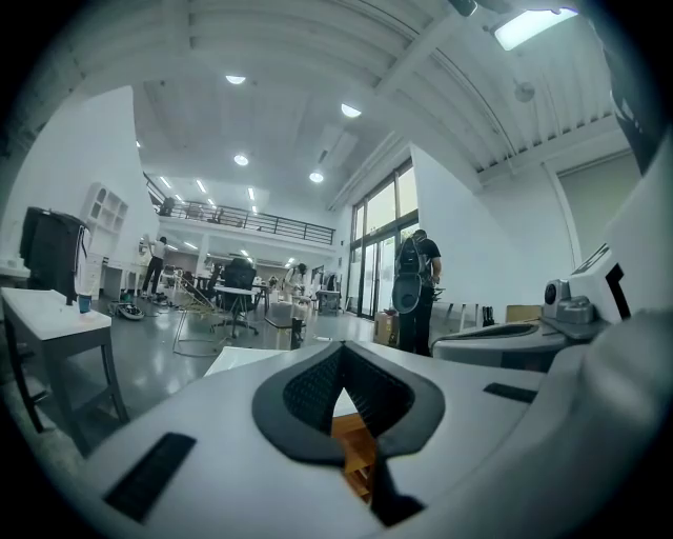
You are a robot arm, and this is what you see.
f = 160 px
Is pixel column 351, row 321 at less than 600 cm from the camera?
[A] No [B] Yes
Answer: B
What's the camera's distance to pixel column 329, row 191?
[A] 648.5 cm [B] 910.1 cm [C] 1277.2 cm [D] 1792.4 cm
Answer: A
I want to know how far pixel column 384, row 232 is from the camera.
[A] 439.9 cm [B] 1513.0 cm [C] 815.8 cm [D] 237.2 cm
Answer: A
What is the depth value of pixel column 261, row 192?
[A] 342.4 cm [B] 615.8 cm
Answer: B
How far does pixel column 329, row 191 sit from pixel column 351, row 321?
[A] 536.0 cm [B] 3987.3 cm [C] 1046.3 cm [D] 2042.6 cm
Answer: A
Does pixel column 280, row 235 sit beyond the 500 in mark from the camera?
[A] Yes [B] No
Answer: B
